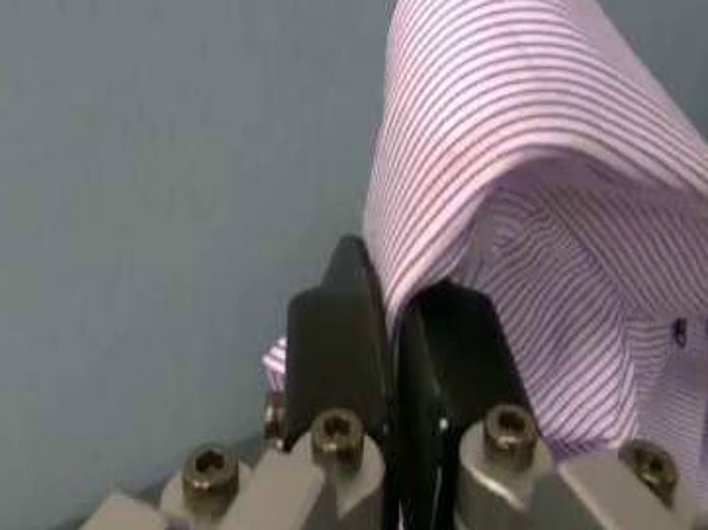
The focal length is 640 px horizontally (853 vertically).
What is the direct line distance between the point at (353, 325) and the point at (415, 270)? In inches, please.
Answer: 0.6 inches
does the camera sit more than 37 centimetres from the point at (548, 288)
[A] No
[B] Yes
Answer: A
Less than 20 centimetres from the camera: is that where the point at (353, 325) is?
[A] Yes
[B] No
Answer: A
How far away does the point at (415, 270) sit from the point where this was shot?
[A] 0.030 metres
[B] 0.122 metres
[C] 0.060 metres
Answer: B
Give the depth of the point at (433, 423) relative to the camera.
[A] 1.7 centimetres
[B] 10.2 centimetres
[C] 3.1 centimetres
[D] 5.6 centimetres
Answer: B
